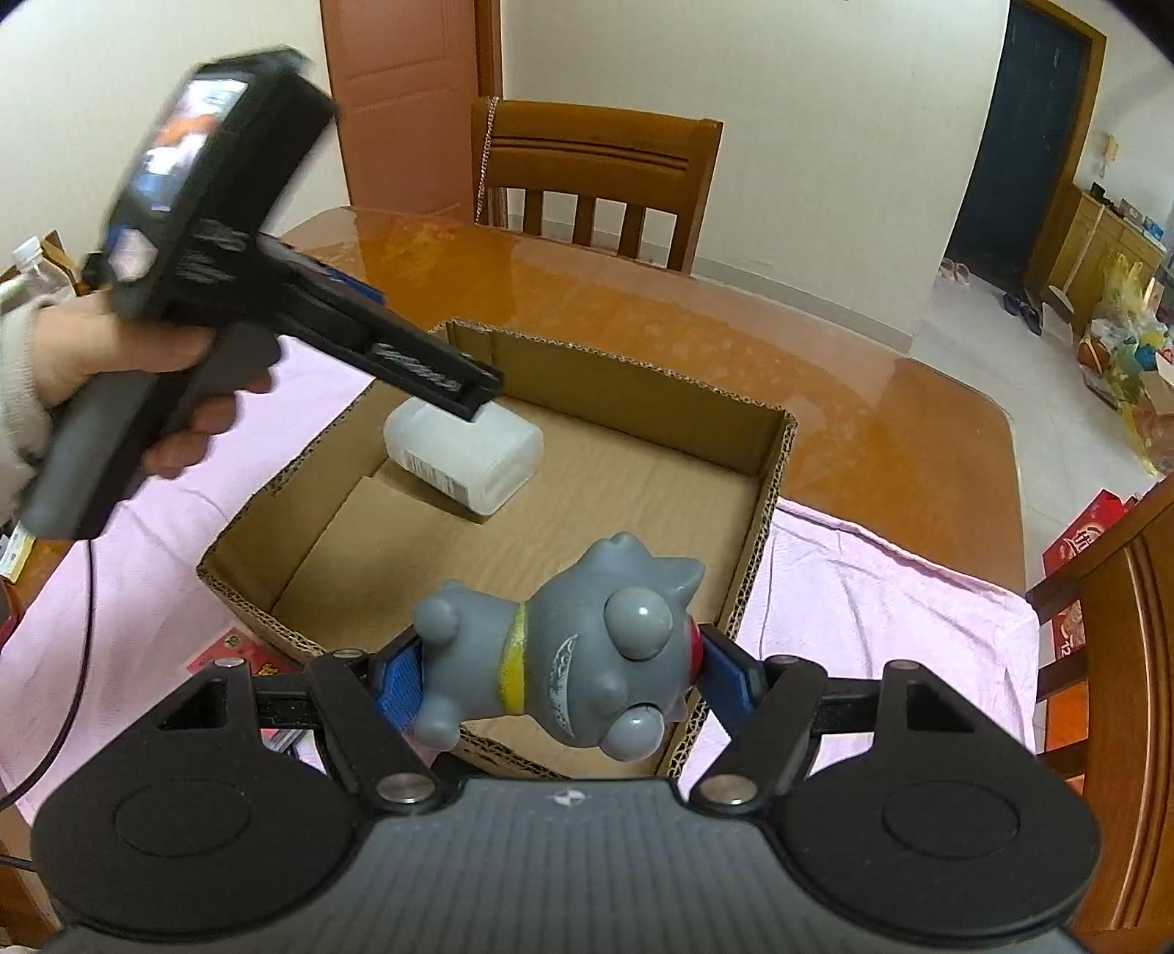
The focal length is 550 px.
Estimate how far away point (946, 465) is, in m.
0.388
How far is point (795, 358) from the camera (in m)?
0.463
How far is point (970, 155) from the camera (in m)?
1.115
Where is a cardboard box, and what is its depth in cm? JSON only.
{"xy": [328, 561], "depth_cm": 30.8}
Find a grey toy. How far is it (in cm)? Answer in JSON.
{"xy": [601, 654], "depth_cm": 10.4}
